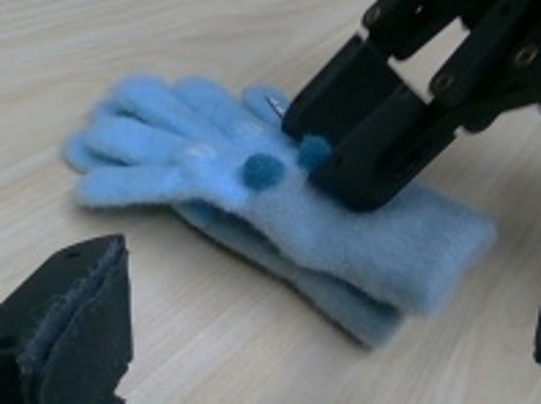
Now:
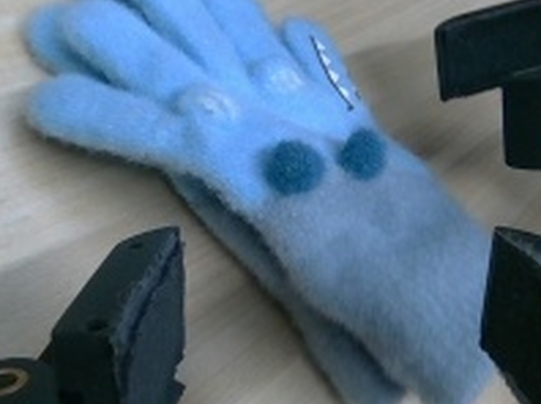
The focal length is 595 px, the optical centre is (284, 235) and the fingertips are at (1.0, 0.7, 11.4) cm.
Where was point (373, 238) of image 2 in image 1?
[335, 206]
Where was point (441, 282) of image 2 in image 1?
[395, 223]
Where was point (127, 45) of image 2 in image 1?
[132, 138]
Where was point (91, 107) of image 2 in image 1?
[117, 179]
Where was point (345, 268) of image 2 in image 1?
[319, 232]
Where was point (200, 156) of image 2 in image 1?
[196, 183]
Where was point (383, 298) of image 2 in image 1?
[351, 242]
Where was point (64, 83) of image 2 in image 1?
[95, 172]
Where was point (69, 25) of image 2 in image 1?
[91, 138]
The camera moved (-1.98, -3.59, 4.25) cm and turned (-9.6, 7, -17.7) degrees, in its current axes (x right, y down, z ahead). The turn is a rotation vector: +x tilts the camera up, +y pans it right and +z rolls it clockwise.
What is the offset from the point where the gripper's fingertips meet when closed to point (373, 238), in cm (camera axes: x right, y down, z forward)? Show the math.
Same point in image 1: (335, 206)
Lens distortion: small
With the camera's turn undone = (335, 206) rotated by (9.6, -7, 17.7) degrees = (285, 112)
Disparity in y = 112 - 238 = -126 px
Pixels from centre = 112 - 235 = -123 px
Depth = (focal length × move down - pixels from centre × move ahead) / disparity = (595 × (-3.59) - (-123) × 4.25) / (-126) = (-2136.05 - (-522.75)) / (-126) = -1613.3 / (-126) = 12.8 cm
Right of the camera = (x - centre x) × depth / focal length = (373 - 284) × 12.8 / 595 = 1.9 cm
Down from the camera = (y - centre y) × depth / focal length = (238 - 235) × 12.8 / 595 = 0.1 cm
From the fingertips = (right, down, depth) - fingertips = (1.9, 0.1, 12.8) - (1.0, 0.7, 11.4) = (0.9, -0.6, 1.4) cm
Would closing now pinch that exact spot? no
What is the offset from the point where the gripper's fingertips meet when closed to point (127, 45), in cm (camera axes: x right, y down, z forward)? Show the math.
Same point in image 1: (132, 138)
Lens distortion: small
With the camera's turn undone = (132, 138) rotated by (9.6, -7, 17.7) degrees = (100, -31)
Disparity in y = -31 - 45 = -76 px
Pixels from centre = -31 - 235 = -266 px
Depth = (focal length × move down - pixels from centre × move ahead) / disparity = (595 × (-3.59) - (-266) × 4.25) / (-76) = (-2136.05 - (-1130.5)) / (-76) = -1005.55 / (-76) = 13.2 cm
Right of the camera = (x - centre x) × depth / focal length = (127 - 284) × 13.2 / 595 = -3.5 cm
Down from the camera = (y - centre y) × depth / focal length = (45 - 235) × 13.2 / 595 = -4.2 cm
From the fingertips = (right, down, depth) - fingertips = (-3.5, -4.2, 13.2) - (1.0, 0.7, 11.4) = (-4.5, -4.9, 1.8) cm
Would closing now pinch that exact spot? no
